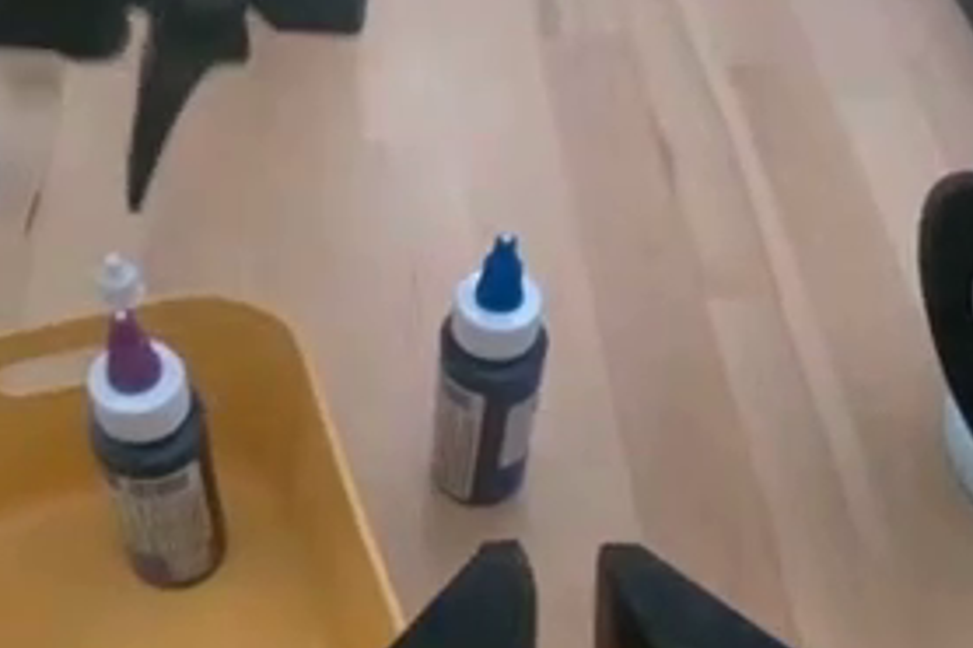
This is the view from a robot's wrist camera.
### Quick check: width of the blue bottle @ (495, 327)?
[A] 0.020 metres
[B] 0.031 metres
B

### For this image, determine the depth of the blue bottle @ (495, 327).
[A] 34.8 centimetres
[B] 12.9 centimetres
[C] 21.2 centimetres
A

